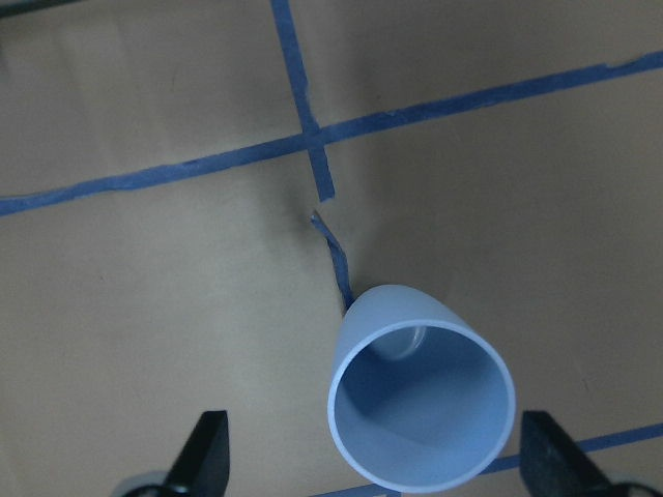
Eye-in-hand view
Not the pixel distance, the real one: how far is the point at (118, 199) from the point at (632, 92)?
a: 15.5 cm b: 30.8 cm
b
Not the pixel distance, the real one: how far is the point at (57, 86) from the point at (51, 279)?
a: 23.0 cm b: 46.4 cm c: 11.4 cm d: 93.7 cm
c
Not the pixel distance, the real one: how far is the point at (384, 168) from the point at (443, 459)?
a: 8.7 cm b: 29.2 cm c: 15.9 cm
c
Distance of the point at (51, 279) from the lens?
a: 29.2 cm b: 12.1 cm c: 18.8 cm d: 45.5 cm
a
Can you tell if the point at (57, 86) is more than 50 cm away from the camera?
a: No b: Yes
a
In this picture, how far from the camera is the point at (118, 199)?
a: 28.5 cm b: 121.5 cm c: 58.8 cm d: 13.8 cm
a
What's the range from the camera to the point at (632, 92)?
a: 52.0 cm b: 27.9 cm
b
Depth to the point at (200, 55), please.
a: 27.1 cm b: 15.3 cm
a
